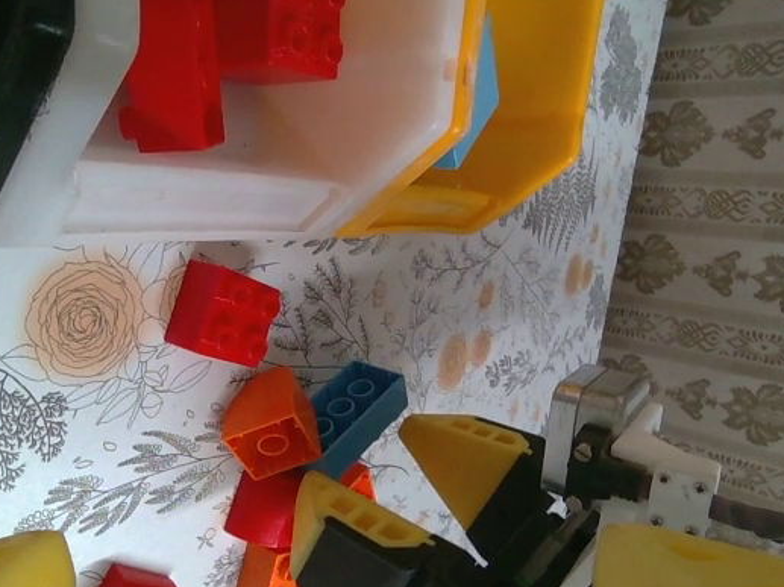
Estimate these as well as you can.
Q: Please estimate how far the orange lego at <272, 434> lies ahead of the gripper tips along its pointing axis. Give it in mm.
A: 128
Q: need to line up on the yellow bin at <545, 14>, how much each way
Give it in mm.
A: 97 to the right / 88 up
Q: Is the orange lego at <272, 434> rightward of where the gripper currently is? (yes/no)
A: No
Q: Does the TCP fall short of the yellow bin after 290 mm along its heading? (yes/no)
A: No
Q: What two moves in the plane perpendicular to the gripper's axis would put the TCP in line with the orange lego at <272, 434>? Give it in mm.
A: 22 to the left / 67 down
